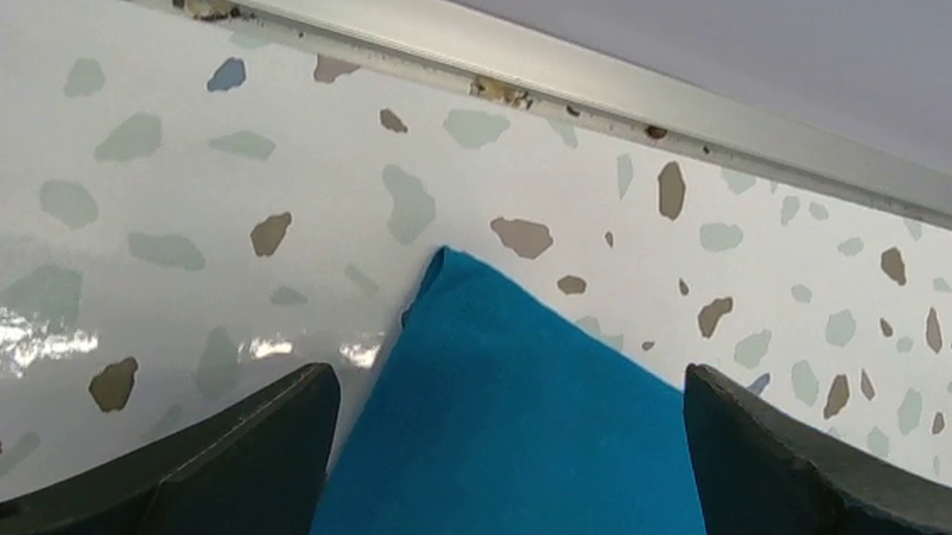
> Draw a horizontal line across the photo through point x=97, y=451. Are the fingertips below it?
no
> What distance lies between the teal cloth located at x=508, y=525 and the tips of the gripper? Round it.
7 centimetres
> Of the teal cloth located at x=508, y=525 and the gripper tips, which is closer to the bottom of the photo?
the teal cloth located at x=508, y=525
